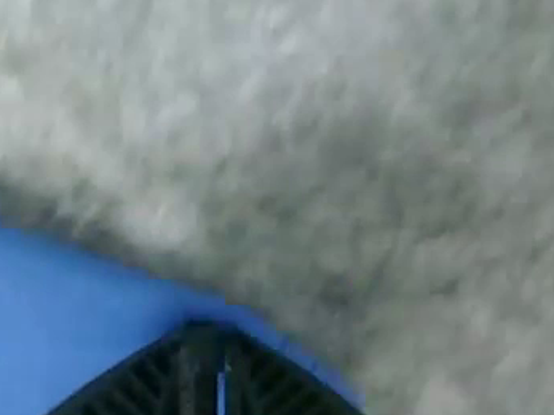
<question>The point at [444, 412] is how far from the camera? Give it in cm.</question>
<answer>13.1 centimeters</answer>
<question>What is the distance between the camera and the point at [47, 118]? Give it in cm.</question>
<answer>11.3 centimeters</answer>
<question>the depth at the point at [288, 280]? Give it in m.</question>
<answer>0.122 meters</answer>
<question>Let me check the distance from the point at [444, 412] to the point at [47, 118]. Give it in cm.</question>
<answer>8.6 centimeters</answer>
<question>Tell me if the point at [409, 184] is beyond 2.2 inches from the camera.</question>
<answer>yes</answer>
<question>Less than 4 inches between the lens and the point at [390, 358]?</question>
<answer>no</answer>
